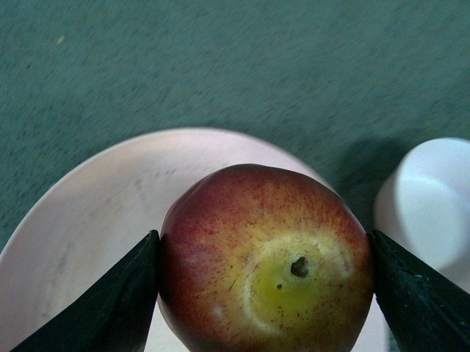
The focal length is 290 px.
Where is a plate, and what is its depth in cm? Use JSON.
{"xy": [95, 214], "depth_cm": 19.0}
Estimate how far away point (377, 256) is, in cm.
9.1
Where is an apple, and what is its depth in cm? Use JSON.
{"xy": [268, 267], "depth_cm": 8.0}
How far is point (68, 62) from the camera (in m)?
0.246
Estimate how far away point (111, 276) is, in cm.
7.5
